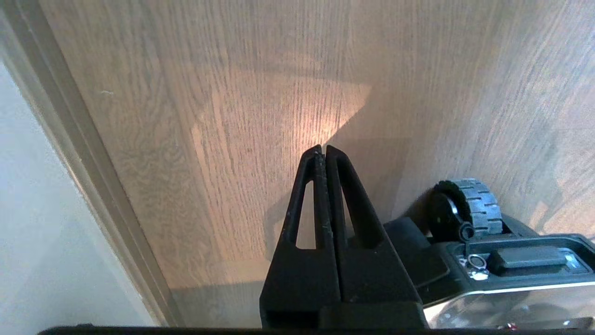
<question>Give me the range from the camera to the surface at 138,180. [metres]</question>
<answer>0.512 m.</answer>
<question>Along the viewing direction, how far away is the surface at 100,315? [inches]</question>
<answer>18.6 in.</answer>
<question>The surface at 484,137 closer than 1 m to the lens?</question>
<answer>Yes.</answer>
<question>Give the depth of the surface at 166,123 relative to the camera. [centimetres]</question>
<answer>45.5 cm.</answer>
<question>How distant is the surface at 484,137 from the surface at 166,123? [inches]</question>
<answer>20.9 in.</answer>
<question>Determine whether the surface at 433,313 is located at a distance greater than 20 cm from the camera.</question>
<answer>Yes.</answer>
